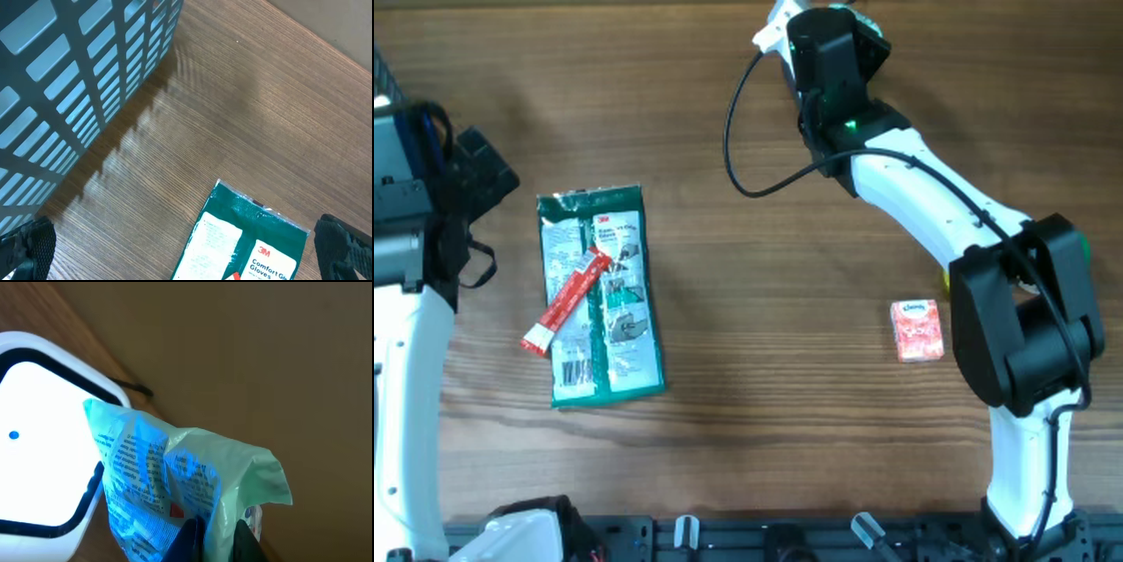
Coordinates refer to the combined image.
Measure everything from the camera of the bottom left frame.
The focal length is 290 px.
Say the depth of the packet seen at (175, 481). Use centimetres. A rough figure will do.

About 10 cm from the camera.

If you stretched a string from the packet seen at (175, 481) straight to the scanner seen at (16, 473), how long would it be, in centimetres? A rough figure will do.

That's roughly 9 cm.

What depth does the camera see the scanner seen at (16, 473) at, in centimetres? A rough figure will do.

15 cm.

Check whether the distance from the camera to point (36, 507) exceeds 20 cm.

No

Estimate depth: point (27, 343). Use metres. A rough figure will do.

Roughly 0.14 m from the viewpoint.

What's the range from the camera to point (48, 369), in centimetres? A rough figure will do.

The depth is 15 cm.

